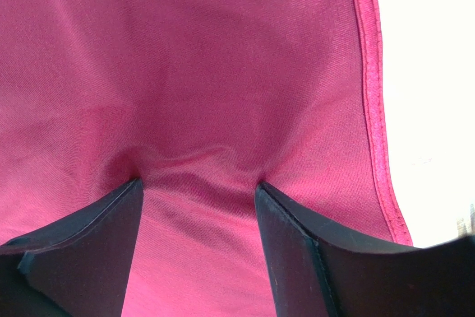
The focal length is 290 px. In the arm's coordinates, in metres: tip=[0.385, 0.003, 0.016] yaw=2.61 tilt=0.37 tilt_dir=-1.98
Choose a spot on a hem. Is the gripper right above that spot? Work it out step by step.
Hem: at (376, 114)
Where the gripper would land: (199, 186)
Offset right in the image: about 0.078 m
Offset up in the image: about 0.041 m
Image right, in the arm's axes = (cos(yaw), sin(yaw)) = (cos(2.61), sin(2.61)) = (-0.862, 0.507)
Image up, in the arm's axes = (-sin(yaw), cos(yaw)) = (-0.507, -0.862)
Move = offset right * image right + offset up * image up = 0.078 * (-0.862, 0.507) + 0.041 * (-0.507, -0.862) = (-0.088, 0.004) m
Goal = tip + move = (0.385, 0.003) + (-0.088, 0.004) = (0.297, 0.007) m
Length of the move = sqrt((-0.088)^2 + 0.004^2) = 0.088 m
Lined up (within 0.02 m)? 0.088 >= 0.02, so no
